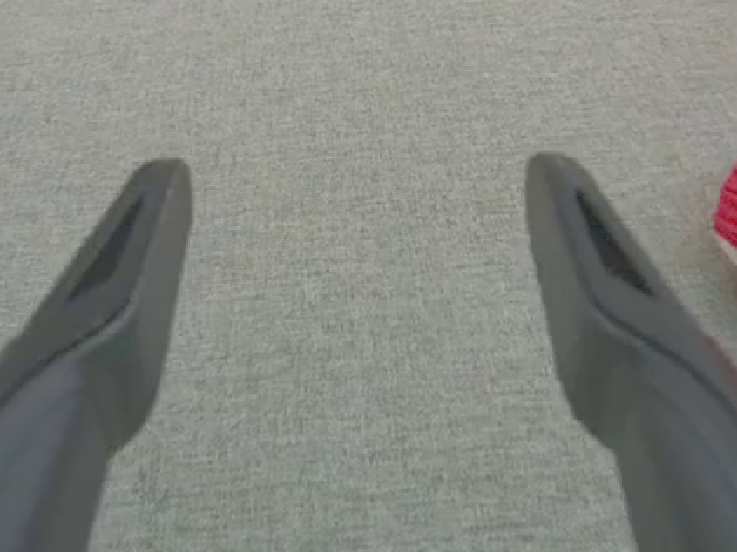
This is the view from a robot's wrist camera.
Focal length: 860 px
(1) What is the depth value of the surface at (403, 338)? In centimetres, please. Digits only.
Solution: 19.8
(2) In this picture, how far from the camera is the surface at (309, 114)? In centimetres, please. Digits only.
Solution: 25.1
(3) Assess if the surface at (75, 437) is at a larger distance from the camera than the surface at (14, 98). True or false?
Solution: False.
(4) Out of the surface at (600, 260) and the surface at (340, 434), which is closer in?
Solution: surface at (600, 260)
(5) Measure the surface at (204, 319) to the surface at (309, 114), straight line. In centimetres, please. Digits only.
Solution: 7.7
(6) i need the depth for the surface at (204, 319)
In centimetres, please. Digits only.
Solution: 20.5
(7) distance the surface at (340, 434) and the surface at (75, 437)
In centimetres, please. Digits only.
Solution: 11.5
